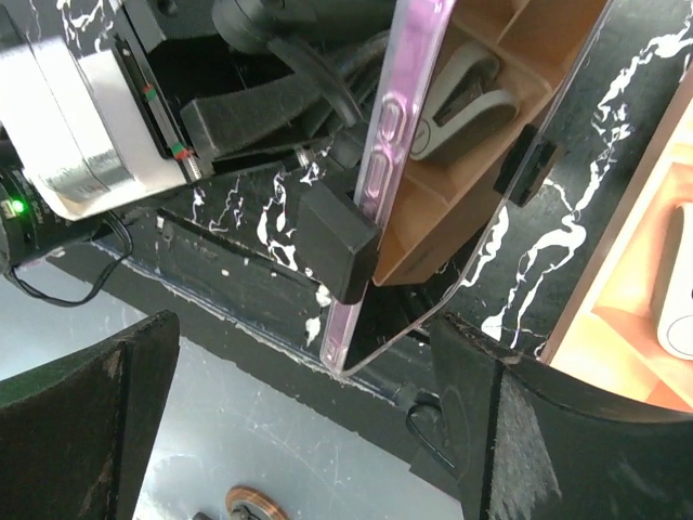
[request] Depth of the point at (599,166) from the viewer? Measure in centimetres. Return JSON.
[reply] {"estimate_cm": 24.3}
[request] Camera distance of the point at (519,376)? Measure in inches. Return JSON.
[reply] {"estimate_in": 3.5}
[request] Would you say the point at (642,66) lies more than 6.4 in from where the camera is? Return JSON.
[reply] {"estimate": true}
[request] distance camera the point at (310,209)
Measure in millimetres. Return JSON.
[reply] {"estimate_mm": 120}
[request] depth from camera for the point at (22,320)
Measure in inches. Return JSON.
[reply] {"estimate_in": 23.9}
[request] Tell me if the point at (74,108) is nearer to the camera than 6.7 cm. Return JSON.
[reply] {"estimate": false}
